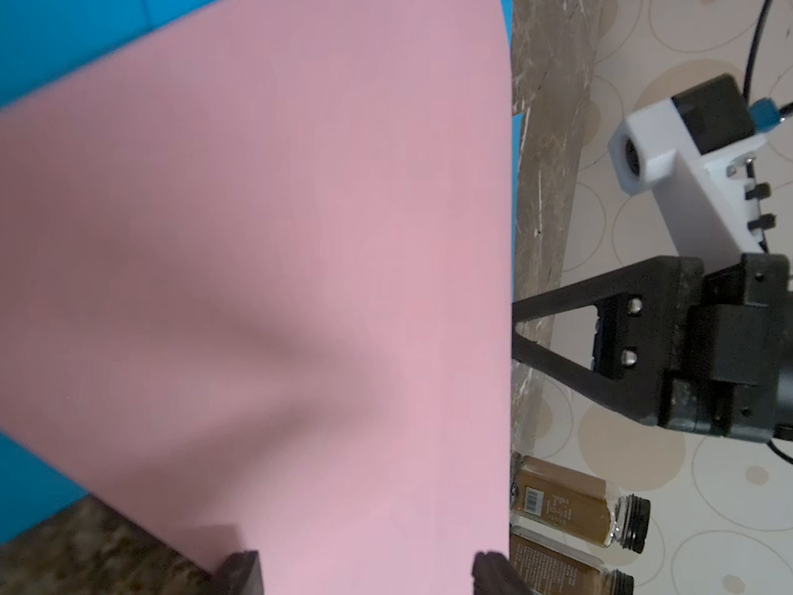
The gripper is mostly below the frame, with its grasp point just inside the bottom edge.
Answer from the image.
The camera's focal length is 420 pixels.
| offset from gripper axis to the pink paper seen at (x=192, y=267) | The gripper should go 3 centimetres left and 6 centimetres up. |
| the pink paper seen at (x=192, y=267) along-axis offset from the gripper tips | 1 centimetre. |
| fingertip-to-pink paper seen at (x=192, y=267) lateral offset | Left by 3 centimetres. |
